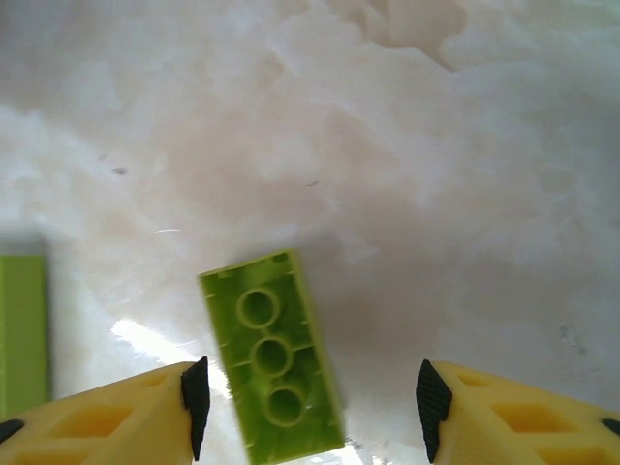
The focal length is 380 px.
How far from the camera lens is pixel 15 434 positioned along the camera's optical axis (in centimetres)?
6.0

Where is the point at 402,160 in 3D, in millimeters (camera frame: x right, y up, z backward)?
(34, 28, -141)

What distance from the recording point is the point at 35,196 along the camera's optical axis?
15.3 centimetres

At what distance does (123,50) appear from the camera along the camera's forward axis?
0.153 m

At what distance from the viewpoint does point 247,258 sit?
14.4 centimetres

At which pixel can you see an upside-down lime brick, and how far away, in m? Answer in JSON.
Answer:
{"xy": [274, 356], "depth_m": 0.127}

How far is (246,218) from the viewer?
145 millimetres

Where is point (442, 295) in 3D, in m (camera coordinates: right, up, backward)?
(0.048, -0.021, -0.138)

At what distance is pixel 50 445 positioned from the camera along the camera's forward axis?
0.191 feet

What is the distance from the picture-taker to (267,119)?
0.147 meters

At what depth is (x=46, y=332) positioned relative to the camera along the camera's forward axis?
0.149 metres

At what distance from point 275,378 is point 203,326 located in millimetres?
36

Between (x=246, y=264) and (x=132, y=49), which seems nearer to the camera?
(x=246, y=264)

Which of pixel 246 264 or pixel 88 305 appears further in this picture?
pixel 88 305

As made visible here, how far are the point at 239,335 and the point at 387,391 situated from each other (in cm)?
5.7

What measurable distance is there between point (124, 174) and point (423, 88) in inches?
4.74

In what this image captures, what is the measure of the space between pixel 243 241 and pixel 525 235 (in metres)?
0.103
